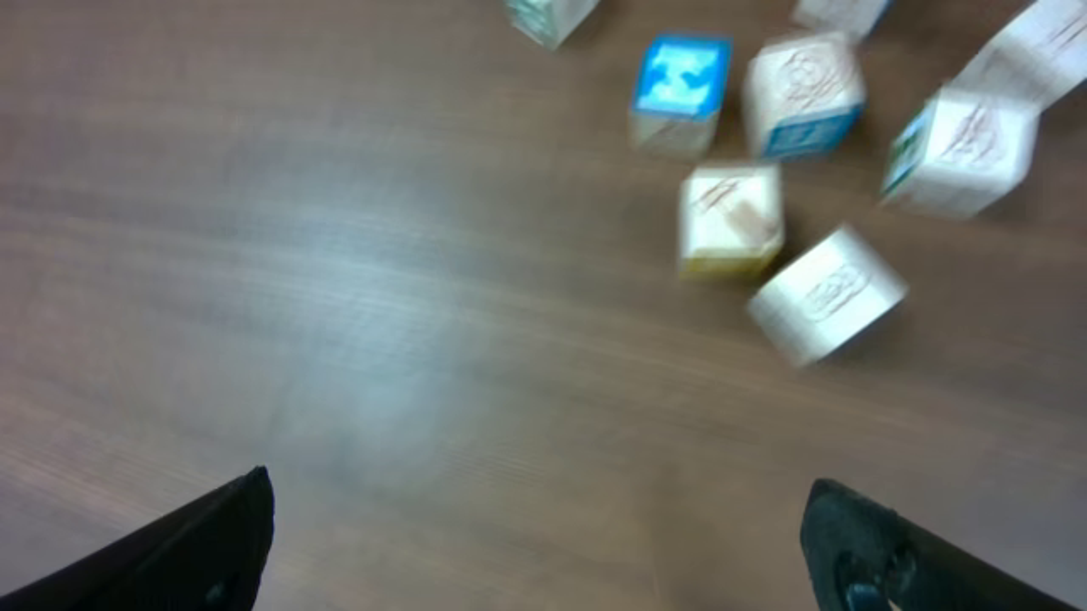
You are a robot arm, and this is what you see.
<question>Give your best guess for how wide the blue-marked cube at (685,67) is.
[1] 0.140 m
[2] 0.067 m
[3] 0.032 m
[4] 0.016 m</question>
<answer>[3] 0.032 m</answer>
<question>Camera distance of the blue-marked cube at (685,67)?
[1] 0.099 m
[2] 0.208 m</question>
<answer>[2] 0.208 m</answer>
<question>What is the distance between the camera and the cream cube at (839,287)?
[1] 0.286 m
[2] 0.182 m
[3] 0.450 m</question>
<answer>[2] 0.182 m</answer>
